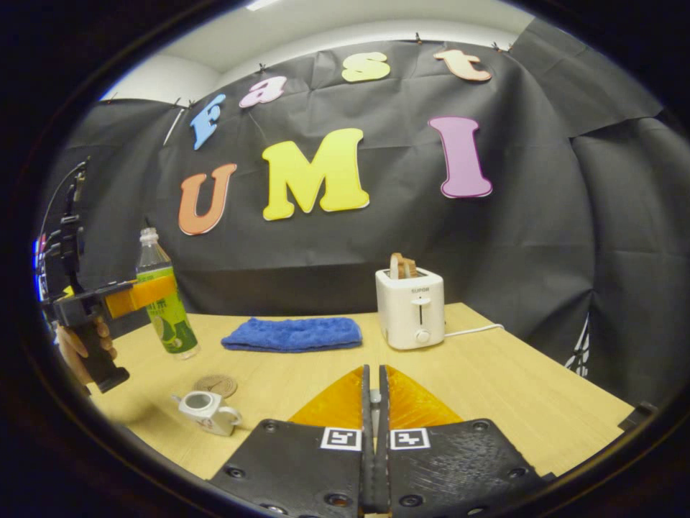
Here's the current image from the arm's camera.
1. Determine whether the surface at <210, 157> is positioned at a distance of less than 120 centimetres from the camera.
Yes.
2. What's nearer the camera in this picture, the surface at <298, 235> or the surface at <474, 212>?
The surface at <474, 212>.
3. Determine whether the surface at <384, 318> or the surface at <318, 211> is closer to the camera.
The surface at <384, 318>.
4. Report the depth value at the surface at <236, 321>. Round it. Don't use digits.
Sixty-nine centimetres.
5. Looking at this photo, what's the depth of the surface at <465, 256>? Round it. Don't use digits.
Fifty-nine centimetres.
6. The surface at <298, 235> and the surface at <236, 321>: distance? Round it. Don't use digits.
Thirty-nine centimetres.
